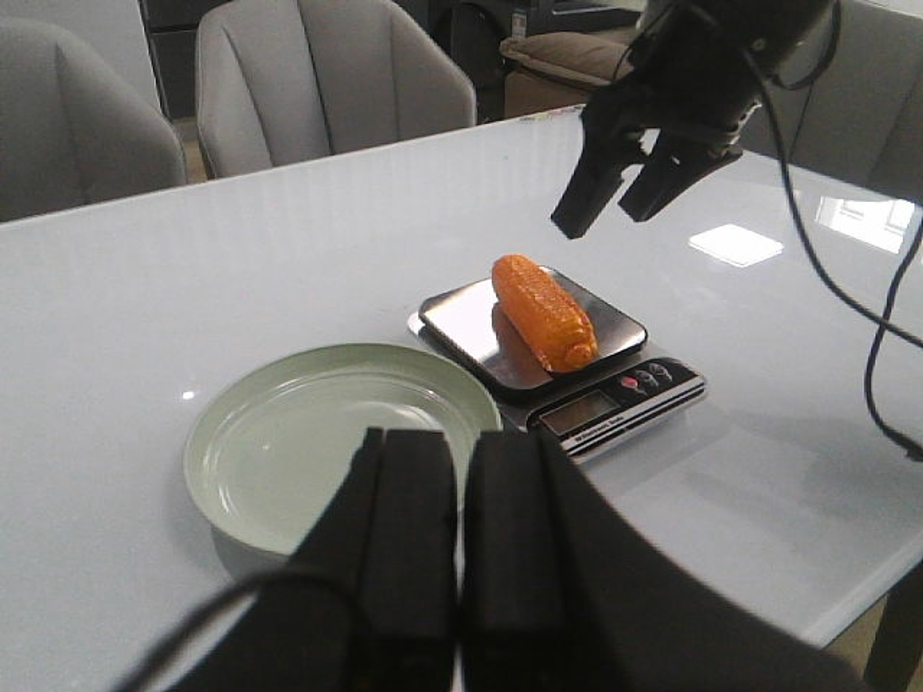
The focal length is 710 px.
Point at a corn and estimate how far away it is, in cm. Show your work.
Position in the image: (545, 316)
Opposite edges: (516, 330), (569, 292)
Size in the image = √((569 - 516)² + (330 - 292)²) = 65 px
Actual size ≈ 4.6 cm
Distance = focal length · actual size / size in the image = 710 · 4.6 / 65 = 50.2 cm
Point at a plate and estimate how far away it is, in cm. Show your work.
Position in the image: (270, 447)
Opposite edges: (189, 491), (481, 386)
Size in the image = √((481 - 189)² + (491 - 386)²) = 310 px
Actual size ≈ 19.4 cm
Distance = focal length · actual size / size in the image = 710 · 19.4 / 310 = 44.4 cm
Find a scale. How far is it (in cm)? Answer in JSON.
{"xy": [600, 404], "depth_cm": 48.3}
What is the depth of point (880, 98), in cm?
108.4
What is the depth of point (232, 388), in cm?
48.7
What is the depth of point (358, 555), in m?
0.081
